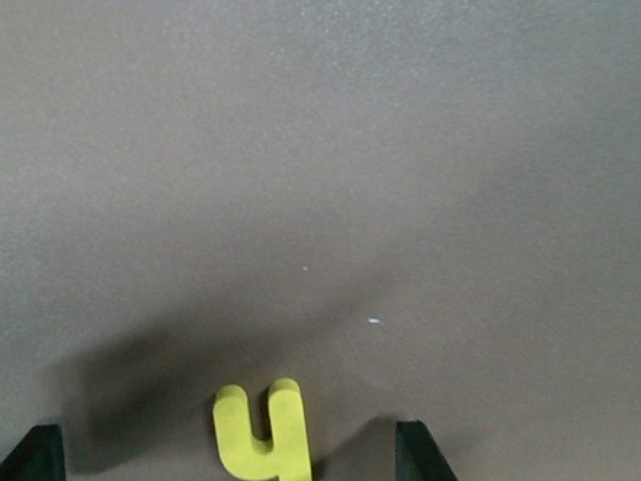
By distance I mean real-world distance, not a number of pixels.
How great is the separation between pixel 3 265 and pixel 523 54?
0.145 m

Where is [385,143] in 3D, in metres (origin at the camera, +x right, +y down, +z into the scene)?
(0.016, -0.025, 0.146)

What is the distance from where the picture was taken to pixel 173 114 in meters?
0.139

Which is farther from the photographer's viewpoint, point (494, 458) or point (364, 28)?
point (494, 458)

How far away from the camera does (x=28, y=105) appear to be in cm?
13.4

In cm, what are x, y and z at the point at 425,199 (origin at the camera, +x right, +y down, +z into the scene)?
(2.7, -1.1, 15.0)

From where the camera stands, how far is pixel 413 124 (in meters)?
0.146

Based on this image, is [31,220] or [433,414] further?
[433,414]

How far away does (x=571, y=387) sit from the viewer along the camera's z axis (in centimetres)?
16.4

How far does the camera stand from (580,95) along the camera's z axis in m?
0.149

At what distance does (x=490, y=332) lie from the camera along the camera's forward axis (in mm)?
159

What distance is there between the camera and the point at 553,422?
16.6cm

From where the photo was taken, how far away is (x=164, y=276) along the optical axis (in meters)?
0.146

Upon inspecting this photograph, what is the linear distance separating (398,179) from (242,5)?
5.9 centimetres

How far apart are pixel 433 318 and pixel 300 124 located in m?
0.064

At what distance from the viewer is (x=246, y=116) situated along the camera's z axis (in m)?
0.141

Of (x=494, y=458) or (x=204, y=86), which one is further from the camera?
(x=494, y=458)

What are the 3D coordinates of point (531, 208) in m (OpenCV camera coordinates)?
(0.055, -0.009, 0.153)

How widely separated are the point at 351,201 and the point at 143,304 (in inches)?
2.42

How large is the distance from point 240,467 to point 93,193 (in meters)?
0.083

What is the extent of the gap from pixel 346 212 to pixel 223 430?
2.62 inches
